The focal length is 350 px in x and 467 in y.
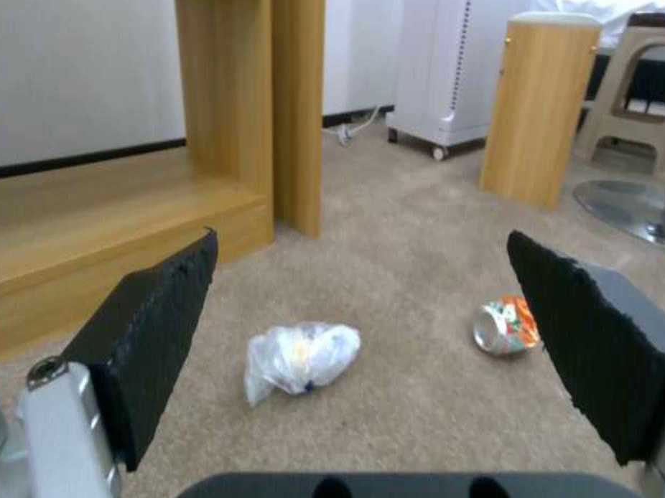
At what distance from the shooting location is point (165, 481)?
0.38 meters

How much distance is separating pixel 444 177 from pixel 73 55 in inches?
43.77

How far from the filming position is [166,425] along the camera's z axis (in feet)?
1.42

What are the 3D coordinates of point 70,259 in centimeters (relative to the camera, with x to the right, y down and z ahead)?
(-38.8, 1.2, 51.4)

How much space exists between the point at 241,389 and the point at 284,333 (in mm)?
86

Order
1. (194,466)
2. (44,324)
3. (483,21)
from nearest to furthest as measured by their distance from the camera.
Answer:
(194,466), (44,324), (483,21)

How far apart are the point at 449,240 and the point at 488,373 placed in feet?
1.18

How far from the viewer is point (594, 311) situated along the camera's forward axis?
0.08 m

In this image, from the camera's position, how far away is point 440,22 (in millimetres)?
1184

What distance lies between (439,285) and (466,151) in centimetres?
93.8

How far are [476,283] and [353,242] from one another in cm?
27.2

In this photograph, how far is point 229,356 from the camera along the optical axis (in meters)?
0.52

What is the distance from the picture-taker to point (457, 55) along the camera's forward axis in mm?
1162

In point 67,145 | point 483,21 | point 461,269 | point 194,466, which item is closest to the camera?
point 194,466

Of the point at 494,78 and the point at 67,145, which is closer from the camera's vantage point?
the point at 67,145

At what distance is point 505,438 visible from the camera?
433 millimetres

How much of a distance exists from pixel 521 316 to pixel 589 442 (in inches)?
6.11

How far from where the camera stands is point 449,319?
1.989ft

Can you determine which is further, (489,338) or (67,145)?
(67,145)

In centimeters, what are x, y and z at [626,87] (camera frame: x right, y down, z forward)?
(129.8, -53.6, 150.6)

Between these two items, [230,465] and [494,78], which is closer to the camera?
[230,465]

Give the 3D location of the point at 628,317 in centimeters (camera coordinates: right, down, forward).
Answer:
(6.5, 1.1, 7.5)

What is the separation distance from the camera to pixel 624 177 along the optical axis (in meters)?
1.29
